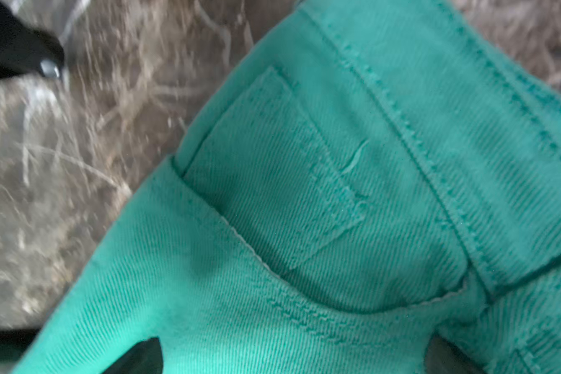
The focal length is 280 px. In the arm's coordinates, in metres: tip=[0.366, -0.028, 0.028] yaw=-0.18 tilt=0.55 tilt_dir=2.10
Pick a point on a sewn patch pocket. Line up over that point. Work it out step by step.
Sewn patch pocket: pixel (262, 171)
Going straight down, the gripper lands at: (300, 336)
Error right in the picture ≈ -0.016 m
Error up in the picture ≈ 0.056 m
Picture right, in the arm's axes = (cos(yaw), sin(yaw)) = (cos(-0.18), sin(-0.18)) = (0.984, -0.179)
Picture up, in the arm's axes = (-sin(yaw), cos(yaw)) = (0.179, 0.984)
Move = error right × picture right + error up × picture up = -0.016 × (0.984, -0.179) + 0.056 × (0.179, 0.984) = (-0.006, 0.058) m
Target = tip + move = (0.366, -0.028) + (-0.006, 0.058) = (0.360, 0.030) m
Distance to move = √((-0.006)² + 0.058²) = 0.058 m
Lined up before the move (within 0.02 m)? 0.058 ≥ 0.02, so no
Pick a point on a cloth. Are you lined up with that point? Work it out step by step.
Cloth: pixel (387, 195)
Going straight down, the gripper lands at: (300, 336)
Error right in the picture ≈ 0.029 m
Error up in the picture ≈ 0.049 m
Picture right, in the arm's axes = (cos(yaw), sin(yaw)) = (cos(-0.18), sin(-0.18)) = (0.984, -0.179)
Picture up, in the arm's axes = (-sin(yaw), cos(yaw)) = (0.179, 0.984)
Move = error right × picture right + error up × picture up = 0.029 × (0.984, -0.179) + 0.049 × (0.179, 0.984) = (0.037, 0.043) m
Target = tip + move = (0.366, -0.028) + (0.037, 0.043) = (0.403, 0.015) m
Distance to move = √(0.037² + 0.043²) = 0.057 m
Lined up (within 0.02 m)? 0.057 ≥ 0.02, so no
